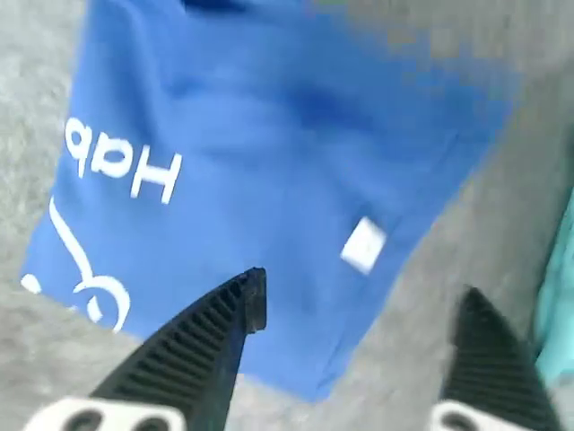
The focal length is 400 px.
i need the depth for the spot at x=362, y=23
It's roughly 16.0 cm from the lens.
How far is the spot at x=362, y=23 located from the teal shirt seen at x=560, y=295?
About 14.4 cm.
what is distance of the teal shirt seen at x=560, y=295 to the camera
Around 17.8 cm.
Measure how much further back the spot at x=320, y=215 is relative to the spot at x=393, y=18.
Around 2.8 cm, I think.
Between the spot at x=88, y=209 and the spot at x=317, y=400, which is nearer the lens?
Going with the spot at x=88, y=209.
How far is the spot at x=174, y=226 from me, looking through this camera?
The depth is 19.1 cm.
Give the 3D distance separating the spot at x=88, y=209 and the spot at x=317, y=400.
They're about 15.4 cm apart.
